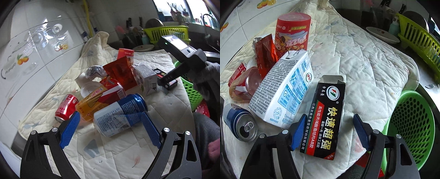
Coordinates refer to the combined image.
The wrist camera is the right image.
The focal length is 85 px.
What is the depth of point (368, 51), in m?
0.21
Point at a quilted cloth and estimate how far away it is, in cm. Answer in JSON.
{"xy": [364, 68], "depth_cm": 16.8}
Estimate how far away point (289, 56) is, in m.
0.10
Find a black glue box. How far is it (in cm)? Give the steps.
Position in the image: (325, 117)
Opposite edges: (309, 112), (341, 119)
Span in pixels = sqrt((341 - 309)^2 + (119 - 112)^2) = 33 px
True span ≈ 4.2 cm
Distance = focal length * true span / span in pixels = 85 * 4.2 / 33 = 10.8 cm
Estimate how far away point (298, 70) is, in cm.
10.2
